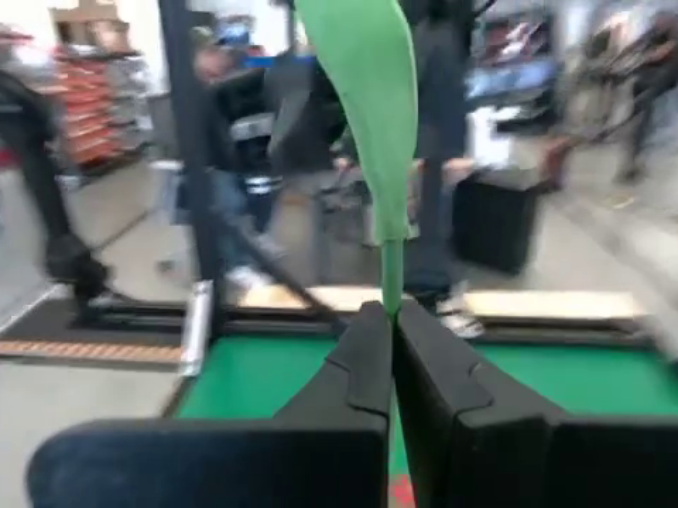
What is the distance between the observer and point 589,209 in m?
4.00

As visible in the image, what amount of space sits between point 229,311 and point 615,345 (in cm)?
65.7

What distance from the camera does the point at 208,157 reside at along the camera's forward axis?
68.4 centimetres

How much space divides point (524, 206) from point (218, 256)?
234.4 centimetres

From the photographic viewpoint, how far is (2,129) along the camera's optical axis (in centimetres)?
63.8

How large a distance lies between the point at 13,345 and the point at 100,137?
10.647ft

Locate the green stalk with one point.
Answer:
(391,270)

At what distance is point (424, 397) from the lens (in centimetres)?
7.3

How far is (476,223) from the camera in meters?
2.90

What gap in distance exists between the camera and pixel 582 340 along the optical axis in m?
0.76

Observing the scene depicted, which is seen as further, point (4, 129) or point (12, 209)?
point (12, 209)

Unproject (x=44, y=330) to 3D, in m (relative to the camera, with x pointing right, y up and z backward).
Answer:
(-1.517, -0.396, -2.335)

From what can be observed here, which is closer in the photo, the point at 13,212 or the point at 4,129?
the point at 4,129

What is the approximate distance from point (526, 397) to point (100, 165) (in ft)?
18.03

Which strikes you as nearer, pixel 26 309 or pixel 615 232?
pixel 26 309

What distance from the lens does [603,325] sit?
79.7cm

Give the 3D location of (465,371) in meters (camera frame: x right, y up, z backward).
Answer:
(0.020, -0.018, -0.071)

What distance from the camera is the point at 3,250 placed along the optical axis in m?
3.29
